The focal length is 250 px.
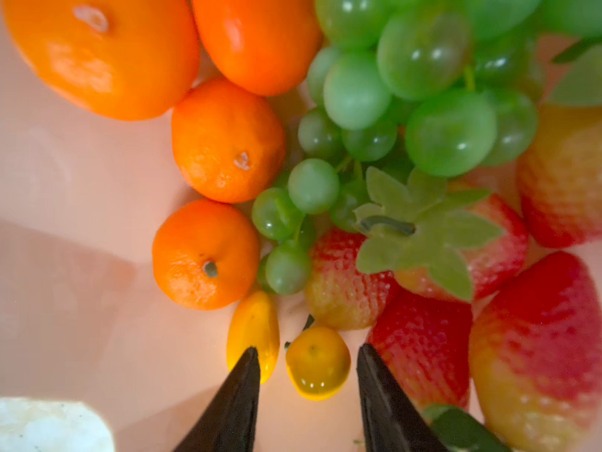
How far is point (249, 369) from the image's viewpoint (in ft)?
0.28

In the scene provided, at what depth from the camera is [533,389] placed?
0.07m

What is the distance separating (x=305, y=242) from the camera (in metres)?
0.11

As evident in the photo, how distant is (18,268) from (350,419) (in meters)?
0.14

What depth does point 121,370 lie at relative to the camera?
11.0cm

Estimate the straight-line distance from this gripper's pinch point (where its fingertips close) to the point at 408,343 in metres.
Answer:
0.04

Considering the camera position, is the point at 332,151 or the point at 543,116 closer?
the point at 543,116

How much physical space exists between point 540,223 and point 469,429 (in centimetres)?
6.5

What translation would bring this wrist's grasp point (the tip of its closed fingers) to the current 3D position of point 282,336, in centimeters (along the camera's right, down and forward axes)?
(-1.3, 0.5, 3.5)

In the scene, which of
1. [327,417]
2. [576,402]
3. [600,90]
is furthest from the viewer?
[327,417]

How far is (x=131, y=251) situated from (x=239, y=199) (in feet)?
0.18

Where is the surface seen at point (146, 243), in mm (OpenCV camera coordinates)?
(-70, 7, 118)

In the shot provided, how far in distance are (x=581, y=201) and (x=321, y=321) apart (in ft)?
0.29

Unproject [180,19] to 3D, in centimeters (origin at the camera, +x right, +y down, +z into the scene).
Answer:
(-3.3, -5.4, 7.0)

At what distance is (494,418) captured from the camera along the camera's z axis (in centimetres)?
8.0

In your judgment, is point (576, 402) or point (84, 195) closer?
point (576, 402)

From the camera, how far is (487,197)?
7.1 cm

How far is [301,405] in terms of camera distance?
0.399ft

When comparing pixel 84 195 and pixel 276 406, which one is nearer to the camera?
pixel 84 195

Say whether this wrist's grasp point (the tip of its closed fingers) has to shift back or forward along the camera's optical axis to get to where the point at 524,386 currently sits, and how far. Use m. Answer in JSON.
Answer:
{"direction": "back", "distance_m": 0.022}

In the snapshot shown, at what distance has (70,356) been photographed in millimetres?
102

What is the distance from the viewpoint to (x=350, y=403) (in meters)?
0.12

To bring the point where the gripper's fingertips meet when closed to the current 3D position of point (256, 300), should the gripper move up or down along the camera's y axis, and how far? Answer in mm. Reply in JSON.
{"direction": "up", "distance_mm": 18}

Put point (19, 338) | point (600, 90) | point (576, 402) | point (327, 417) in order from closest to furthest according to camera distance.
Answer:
point (600, 90), point (576, 402), point (19, 338), point (327, 417)

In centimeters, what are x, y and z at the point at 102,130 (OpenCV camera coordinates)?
(-7.6, -3.4, 9.9)

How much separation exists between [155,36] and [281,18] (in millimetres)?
34

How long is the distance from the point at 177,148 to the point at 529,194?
0.368ft
